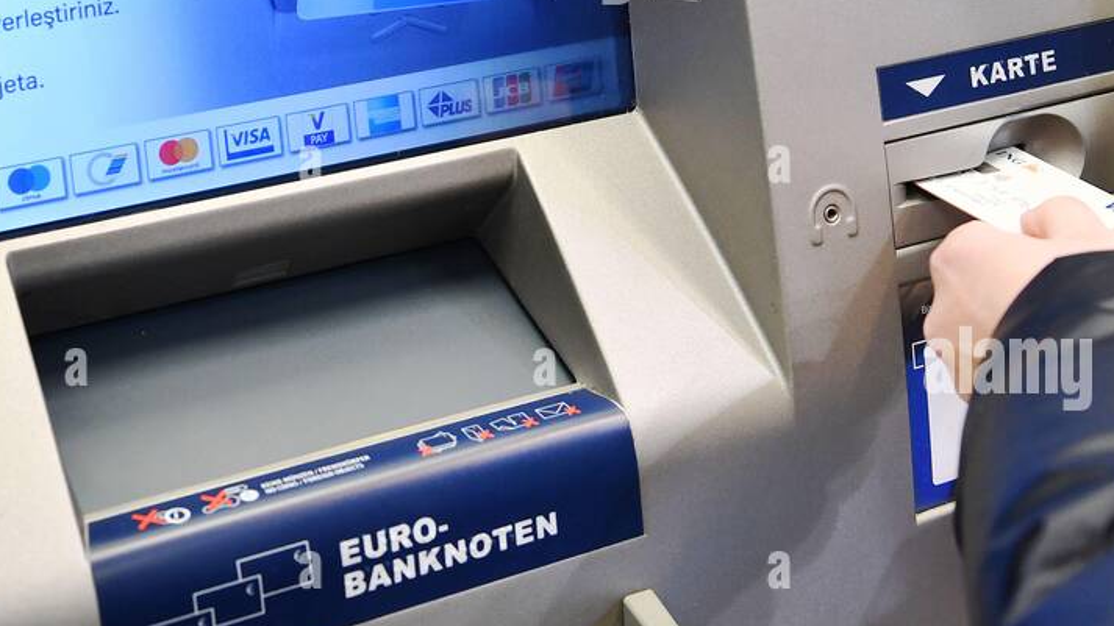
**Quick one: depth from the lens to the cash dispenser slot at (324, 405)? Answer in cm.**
62.3

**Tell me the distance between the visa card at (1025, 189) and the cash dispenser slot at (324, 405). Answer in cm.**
22.2

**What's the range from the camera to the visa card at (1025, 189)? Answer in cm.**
66.0

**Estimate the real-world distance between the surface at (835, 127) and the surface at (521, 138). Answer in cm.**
9.7

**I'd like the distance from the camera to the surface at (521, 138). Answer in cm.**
67.0

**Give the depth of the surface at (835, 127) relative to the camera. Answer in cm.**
65.2

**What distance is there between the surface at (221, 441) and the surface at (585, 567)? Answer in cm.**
10.9

